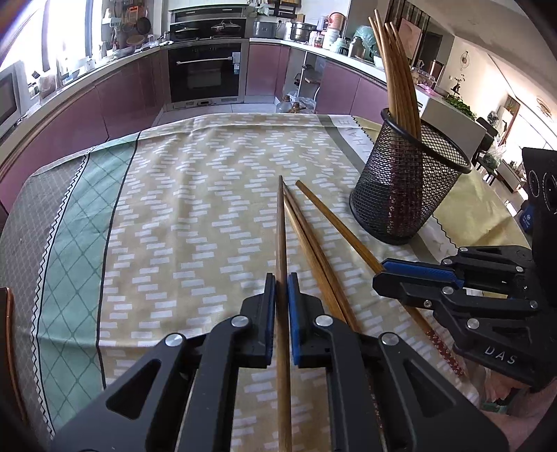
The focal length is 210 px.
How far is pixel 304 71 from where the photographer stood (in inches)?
54.99

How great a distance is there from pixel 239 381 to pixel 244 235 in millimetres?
107

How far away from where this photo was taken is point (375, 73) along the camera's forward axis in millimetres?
679

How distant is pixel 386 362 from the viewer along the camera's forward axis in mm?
55

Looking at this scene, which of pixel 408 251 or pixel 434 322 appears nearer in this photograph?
pixel 434 322

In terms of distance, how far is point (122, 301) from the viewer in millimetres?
115

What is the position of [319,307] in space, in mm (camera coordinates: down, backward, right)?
(38, -94, 18)

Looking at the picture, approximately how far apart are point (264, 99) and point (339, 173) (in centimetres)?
236.0

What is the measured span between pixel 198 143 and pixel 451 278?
28.3 cm

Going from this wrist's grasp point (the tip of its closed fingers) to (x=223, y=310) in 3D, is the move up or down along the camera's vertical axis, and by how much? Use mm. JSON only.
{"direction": "down", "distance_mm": 20}

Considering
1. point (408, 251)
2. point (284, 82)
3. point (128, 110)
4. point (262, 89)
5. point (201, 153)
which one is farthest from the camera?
point (262, 89)

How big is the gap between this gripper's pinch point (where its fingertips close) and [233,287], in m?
0.033

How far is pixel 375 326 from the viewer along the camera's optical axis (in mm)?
131

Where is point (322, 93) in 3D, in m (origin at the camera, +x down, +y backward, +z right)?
(-0.856, -1.183, 0.274)

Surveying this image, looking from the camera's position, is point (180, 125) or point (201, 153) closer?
point (201, 153)

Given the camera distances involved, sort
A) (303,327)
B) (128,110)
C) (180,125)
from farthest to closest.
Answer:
1. (128,110)
2. (180,125)
3. (303,327)

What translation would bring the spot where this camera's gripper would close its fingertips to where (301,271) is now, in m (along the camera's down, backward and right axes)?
(-0.001, -0.023, 0.016)

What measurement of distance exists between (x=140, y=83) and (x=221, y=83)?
3.144ft

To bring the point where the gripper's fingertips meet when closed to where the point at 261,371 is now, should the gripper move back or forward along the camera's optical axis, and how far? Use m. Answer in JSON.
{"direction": "back", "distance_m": 0.024}

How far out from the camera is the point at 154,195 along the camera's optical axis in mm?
178

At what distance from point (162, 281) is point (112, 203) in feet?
0.359

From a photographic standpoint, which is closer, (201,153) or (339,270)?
(339,270)

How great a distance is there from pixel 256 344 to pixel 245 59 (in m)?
2.424

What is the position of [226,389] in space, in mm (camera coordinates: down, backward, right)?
(48, -48, -16)

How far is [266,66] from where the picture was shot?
1.828 metres

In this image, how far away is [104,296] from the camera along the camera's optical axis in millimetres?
112

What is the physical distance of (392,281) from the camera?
0.116 meters
